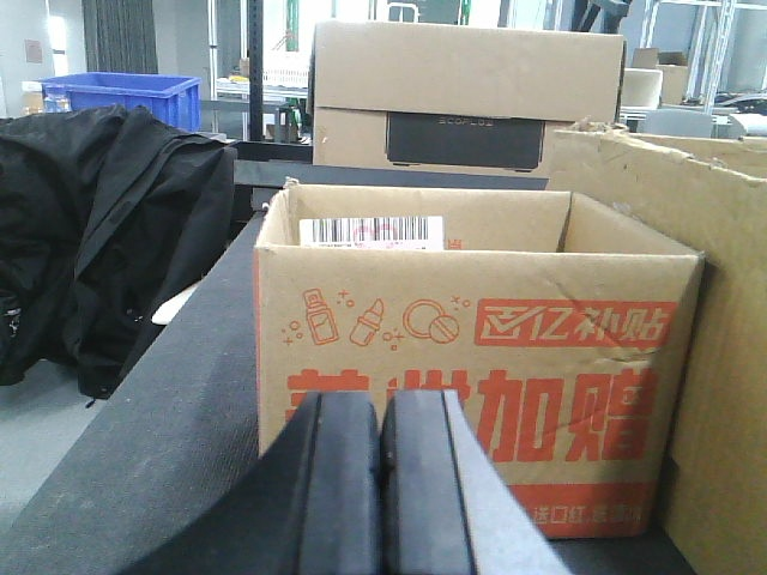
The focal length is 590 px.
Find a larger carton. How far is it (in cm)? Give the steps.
Position in the image: (549, 314)
Endpoints: (256, 296), (674, 389)
Size in pixels = √((674 - 256)² + (389 - 296)²) = 428 px
Actual size ≈ 21.2 cm
Distance from the camera = focal length × actual size / size in pixels = 590 × 21.2 / 428 = 29.2 cm
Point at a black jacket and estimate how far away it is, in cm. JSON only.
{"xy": [115, 198], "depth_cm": 96.7}
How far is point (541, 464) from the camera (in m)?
0.302
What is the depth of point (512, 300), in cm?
27.4
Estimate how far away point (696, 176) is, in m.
0.290
